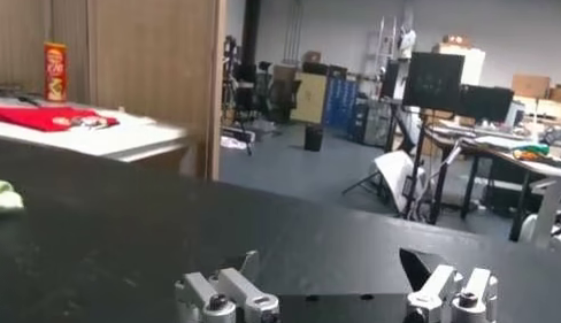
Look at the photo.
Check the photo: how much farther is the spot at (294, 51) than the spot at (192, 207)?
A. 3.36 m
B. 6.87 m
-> B.
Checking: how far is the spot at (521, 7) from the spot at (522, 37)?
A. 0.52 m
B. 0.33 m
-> A.
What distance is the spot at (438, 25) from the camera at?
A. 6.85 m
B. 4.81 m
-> A.
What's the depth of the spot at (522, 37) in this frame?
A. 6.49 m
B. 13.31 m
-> A.
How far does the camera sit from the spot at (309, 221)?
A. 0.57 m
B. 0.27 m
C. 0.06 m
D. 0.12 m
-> A.
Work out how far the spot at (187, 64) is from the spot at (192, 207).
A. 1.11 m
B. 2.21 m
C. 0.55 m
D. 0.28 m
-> A.
